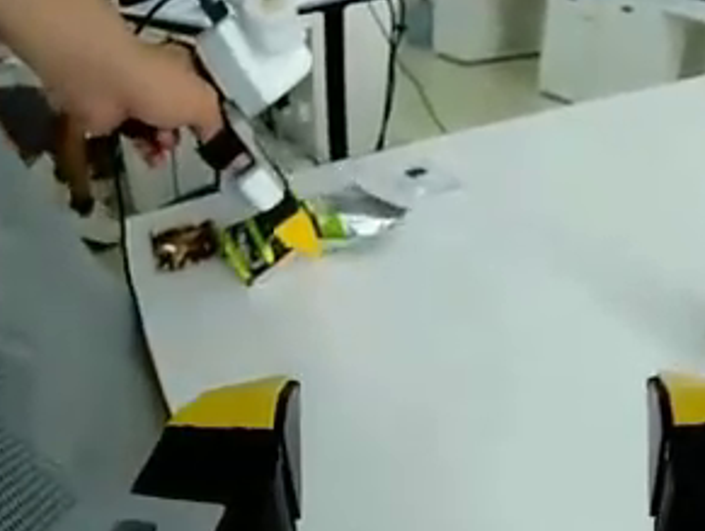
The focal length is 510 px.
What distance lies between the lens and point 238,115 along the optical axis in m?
0.332

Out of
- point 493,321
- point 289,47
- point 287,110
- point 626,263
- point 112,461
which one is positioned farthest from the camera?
point 287,110

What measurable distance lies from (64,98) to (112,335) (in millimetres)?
171

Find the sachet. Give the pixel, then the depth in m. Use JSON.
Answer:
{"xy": [408, 178], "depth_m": 0.529}

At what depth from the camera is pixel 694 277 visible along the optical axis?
0.366 m

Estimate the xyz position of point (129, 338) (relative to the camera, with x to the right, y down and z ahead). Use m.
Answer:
(-0.164, 0.058, 0.349)

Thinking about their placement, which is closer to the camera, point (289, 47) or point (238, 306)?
point (289, 47)

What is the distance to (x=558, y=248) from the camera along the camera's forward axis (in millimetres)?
417

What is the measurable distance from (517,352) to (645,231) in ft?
0.708

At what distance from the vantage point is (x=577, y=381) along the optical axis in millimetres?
297

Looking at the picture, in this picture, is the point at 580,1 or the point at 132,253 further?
the point at 580,1

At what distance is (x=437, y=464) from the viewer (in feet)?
0.859

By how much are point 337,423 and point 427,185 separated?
301 millimetres

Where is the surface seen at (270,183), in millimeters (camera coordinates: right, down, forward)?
(-57, -55, 348)

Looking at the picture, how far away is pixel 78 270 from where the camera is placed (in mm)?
408

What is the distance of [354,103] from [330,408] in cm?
194.9

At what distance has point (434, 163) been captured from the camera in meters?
0.559

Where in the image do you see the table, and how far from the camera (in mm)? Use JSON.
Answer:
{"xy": [493, 316], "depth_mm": 356}

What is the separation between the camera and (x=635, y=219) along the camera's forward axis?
0.448 meters
